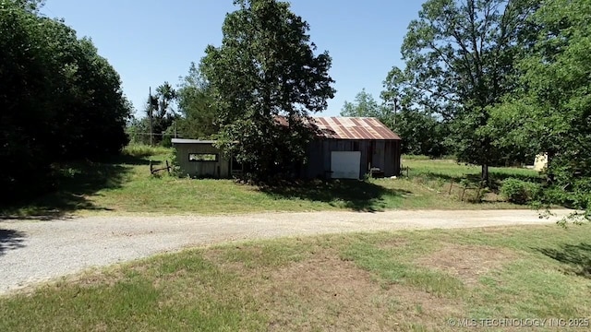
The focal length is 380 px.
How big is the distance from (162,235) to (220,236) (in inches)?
62.1

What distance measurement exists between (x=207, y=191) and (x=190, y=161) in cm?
434

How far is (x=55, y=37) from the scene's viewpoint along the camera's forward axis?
90.8ft

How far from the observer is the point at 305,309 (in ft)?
21.7

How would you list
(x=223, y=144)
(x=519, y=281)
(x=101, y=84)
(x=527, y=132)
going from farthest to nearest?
(x=101, y=84), (x=223, y=144), (x=527, y=132), (x=519, y=281)

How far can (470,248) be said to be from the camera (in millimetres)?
11188

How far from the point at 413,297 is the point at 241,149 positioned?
14318 mm

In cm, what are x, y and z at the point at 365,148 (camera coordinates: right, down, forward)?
(484, -125, 2653)

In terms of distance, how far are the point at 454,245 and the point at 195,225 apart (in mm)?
8075

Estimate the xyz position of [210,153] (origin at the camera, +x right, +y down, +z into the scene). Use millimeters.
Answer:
(-5060, -739, 22625)

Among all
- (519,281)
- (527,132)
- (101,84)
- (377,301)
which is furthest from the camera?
(101,84)

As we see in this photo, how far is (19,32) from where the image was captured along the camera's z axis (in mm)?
16312

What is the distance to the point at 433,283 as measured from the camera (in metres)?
8.09

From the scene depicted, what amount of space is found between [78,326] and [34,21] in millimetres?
18224

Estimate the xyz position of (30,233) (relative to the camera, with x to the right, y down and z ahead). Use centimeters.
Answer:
(-711, 182, 1023)

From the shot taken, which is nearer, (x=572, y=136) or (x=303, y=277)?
(x=303, y=277)

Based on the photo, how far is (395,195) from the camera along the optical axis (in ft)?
68.9

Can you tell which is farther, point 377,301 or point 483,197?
point 483,197

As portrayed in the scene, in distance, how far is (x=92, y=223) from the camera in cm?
1184

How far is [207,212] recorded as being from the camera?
49.9 ft

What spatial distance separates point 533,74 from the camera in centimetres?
1257

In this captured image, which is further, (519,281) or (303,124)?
(303,124)

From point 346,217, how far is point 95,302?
1104 cm
